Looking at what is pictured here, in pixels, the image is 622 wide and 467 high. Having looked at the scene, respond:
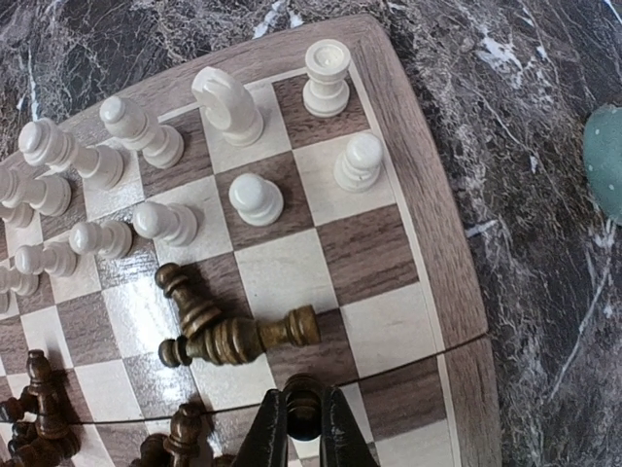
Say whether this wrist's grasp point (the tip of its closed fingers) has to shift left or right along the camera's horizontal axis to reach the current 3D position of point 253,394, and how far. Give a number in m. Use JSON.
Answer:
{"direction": "left", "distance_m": 0.019}

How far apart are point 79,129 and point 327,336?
141mm

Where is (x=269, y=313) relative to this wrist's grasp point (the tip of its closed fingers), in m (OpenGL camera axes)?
(-0.012, 0.024, -0.023)

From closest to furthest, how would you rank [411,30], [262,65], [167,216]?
[167,216] → [262,65] → [411,30]

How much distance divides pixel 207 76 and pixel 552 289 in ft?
0.585

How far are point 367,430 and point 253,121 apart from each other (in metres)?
0.122

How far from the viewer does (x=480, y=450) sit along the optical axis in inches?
4.30

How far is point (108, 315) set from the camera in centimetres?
12.0

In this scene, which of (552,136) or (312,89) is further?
(552,136)

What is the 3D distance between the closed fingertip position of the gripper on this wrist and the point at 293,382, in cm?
0.9

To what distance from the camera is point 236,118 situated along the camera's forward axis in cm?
9.7

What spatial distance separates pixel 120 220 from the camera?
0.401 feet

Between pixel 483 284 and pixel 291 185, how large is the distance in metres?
0.099

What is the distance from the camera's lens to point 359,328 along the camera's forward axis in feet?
0.377

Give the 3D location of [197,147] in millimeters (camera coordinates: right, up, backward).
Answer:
(-40, 34, -122)

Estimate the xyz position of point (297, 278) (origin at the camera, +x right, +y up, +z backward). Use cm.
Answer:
(-0.2, -1.6, -11.7)

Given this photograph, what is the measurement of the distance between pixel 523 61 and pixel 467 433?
19.1 centimetres

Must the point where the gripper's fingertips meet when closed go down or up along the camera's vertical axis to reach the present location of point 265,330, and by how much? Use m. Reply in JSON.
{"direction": "up", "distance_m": 0.021}

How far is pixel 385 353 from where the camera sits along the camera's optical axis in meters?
0.114

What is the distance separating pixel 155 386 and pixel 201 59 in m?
0.137

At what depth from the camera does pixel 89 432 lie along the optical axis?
0.118 meters

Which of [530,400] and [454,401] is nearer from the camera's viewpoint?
[454,401]

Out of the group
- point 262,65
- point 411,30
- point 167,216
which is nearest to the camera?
point 167,216

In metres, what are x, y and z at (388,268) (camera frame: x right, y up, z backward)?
(0.031, -0.012, -0.116)

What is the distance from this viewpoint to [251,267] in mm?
118

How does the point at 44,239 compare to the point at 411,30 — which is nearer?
the point at 44,239

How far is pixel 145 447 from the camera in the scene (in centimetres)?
10.8
